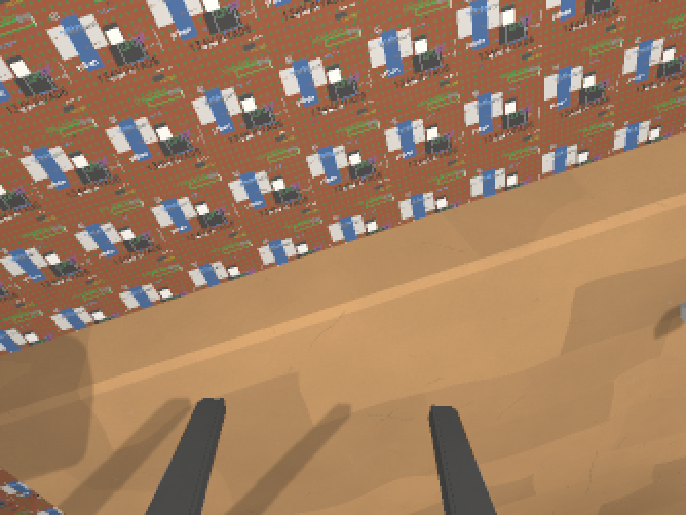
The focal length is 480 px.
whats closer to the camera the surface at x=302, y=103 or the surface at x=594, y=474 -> the surface at x=594, y=474
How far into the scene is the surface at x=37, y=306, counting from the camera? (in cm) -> 97.2 cm
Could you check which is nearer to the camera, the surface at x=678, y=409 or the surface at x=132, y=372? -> the surface at x=132, y=372
